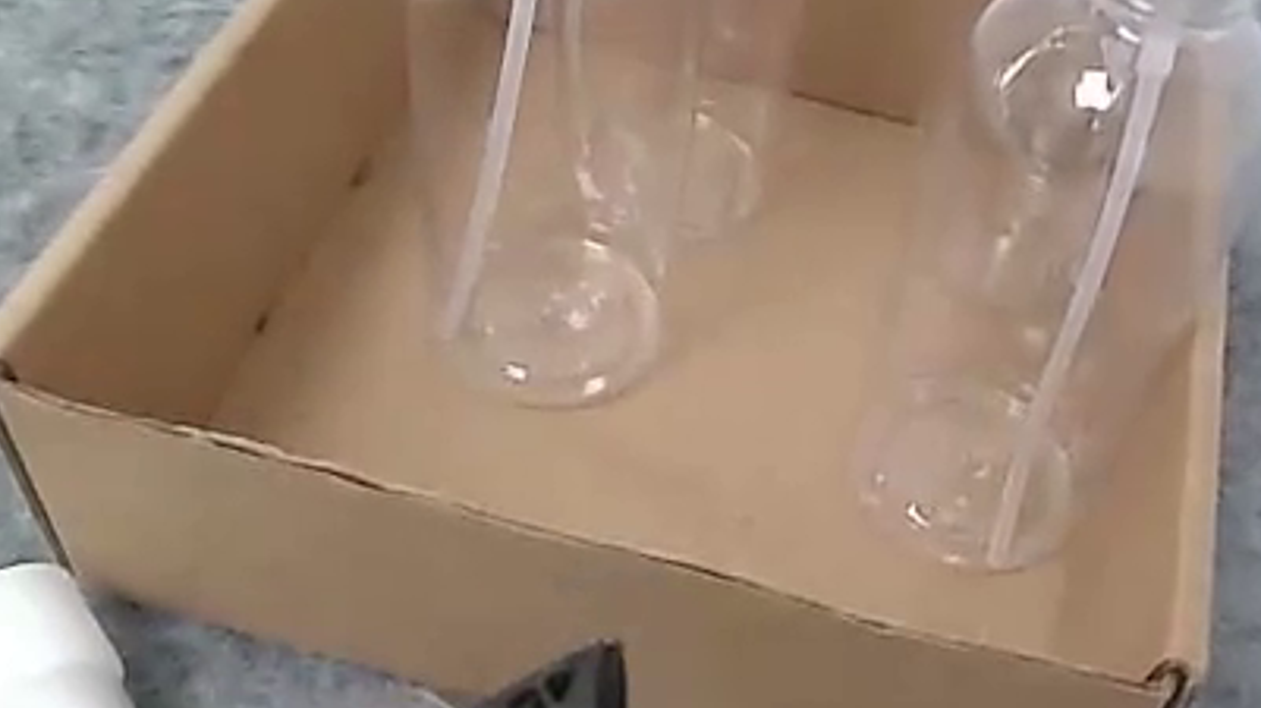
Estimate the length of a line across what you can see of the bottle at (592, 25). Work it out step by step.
Real span ~ 4.1 cm
Endpoints: (410, 25), (699, 25)
Span in pixels = 699 - 410 = 289 px
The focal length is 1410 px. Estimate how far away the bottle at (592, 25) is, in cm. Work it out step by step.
Depth = focal length * real span / span in pixels = 1410 * 4.1 / 289 = 20.0 cm
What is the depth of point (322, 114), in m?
0.25
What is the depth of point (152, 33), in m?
0.30
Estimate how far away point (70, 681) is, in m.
0.19
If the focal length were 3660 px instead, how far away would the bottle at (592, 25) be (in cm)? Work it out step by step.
Depth = focal length * real span / span in pixels = 3660 * 4.1 / 289 = 51.9 cm
